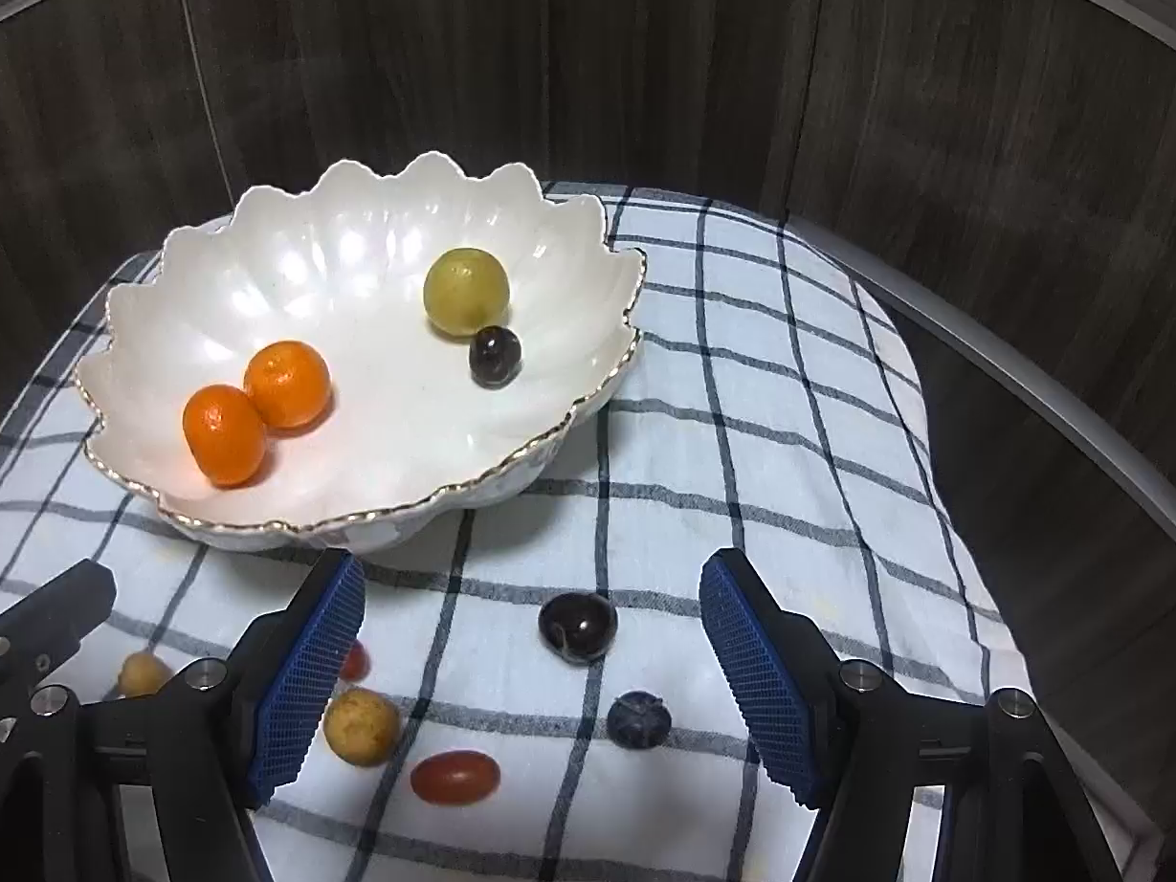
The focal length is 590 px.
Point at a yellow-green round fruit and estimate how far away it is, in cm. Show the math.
Pixel: (467, 282)
Endpoints: (466, 248), (466, 337)
Apparent span = 337 − 248 = 89 px
Physical span ≈ 4.7 cm
Distance = focal length × physical span ÷ apparent span = 590 × 4.7 ÷ 89 = 31.2 cm
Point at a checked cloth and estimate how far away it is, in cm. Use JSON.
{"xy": [765, 424], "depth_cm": 27.6}
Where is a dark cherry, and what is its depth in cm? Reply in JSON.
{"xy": [579, 623], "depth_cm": 19.1}
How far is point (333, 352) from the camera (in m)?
0.318
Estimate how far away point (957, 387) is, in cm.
44.5
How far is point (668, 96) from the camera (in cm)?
57.7
